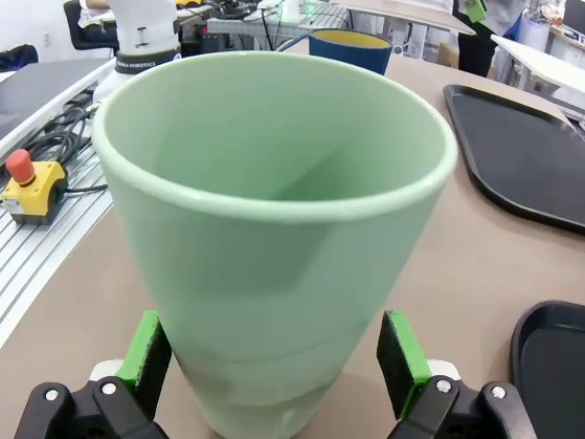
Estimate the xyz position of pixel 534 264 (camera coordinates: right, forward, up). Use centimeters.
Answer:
(21.1, 28.1, -3.8)

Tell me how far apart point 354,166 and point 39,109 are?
764 millimetres

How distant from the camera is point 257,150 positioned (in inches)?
4.73

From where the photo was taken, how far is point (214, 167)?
0.384 ft

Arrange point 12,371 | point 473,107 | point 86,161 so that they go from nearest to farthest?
point 12,371 < point 473,107 < point 86,161

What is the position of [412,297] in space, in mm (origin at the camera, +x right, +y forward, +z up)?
(84, 249, -53)

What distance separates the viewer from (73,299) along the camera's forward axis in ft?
0.729

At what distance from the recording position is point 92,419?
7.9 cm

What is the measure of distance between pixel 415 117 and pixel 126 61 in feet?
2.065

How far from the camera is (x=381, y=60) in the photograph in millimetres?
315

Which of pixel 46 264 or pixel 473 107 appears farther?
pixel 473 107

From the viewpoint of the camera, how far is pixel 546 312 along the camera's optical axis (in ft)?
0.745

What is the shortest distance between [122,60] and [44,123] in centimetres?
22.1

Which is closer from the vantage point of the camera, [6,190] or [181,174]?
[181,174]

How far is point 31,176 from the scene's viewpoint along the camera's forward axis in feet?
1.415

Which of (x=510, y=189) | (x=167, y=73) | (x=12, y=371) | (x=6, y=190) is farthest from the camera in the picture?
(x=6, y=190)

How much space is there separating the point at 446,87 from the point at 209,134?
1.795ft

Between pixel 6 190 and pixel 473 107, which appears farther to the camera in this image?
pixel 473 107

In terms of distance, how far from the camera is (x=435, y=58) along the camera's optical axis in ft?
10.031

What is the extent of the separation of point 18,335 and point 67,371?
0.049 m

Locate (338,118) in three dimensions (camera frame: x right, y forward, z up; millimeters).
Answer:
(14, 114, 31)

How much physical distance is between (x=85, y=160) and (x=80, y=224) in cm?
17.1

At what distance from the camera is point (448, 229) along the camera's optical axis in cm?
30.6
